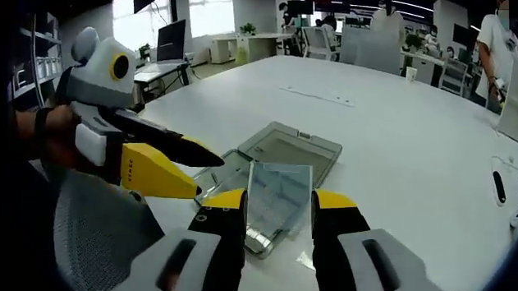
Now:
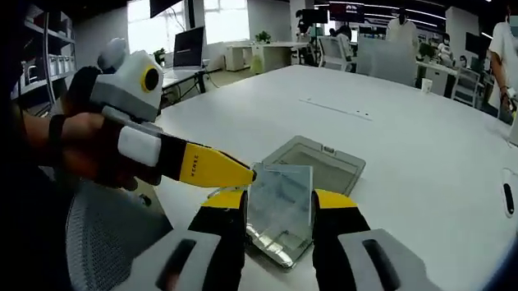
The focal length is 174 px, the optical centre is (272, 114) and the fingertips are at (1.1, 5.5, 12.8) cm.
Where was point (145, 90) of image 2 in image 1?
[114, 79]
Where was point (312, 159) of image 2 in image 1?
[288, 146]
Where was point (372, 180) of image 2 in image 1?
[350, 165]
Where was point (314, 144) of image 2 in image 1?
[290, 130]
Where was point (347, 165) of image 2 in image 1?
[324, 150]
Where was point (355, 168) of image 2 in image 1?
[332, 153]
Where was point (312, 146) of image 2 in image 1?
[288, 132]
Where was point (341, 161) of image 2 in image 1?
[317, 146]
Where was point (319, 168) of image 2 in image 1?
[295, 154]
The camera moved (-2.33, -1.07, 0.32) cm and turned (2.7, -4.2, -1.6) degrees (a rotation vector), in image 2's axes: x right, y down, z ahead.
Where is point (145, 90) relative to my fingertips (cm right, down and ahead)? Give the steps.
In image 1: (114, 79)
Lens distortion: too large to triangulate
Estimated depth ~ 13.3 cm
Right of the camera ~ -12.2 cm
Down from the camera ~ -2.3 cm
Offset = (right, down, depth) - fingertips = (-12.2, -2.3, 13.3) - (1.1, 5.5, 12.8) = (-13.3, -7.8, 0.5) cm
Would closing now pinch that exact spot? no
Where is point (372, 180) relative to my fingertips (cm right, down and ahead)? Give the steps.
In image 1: (350, 165)
Lens distortion: too large to triangulate
Estimated depth ~ 28.5 cm
Right of the camera ~ 19.6 cm
Down from the camera ~ 13.0 cm
Offset = (right, down, depth) - fingertips = (19.6, 13.0, 28.5) - (1.1, 5.5, 12.8) = (18.5, 7.5, 15.7) cm
Would closing now pinch that exact spot? no
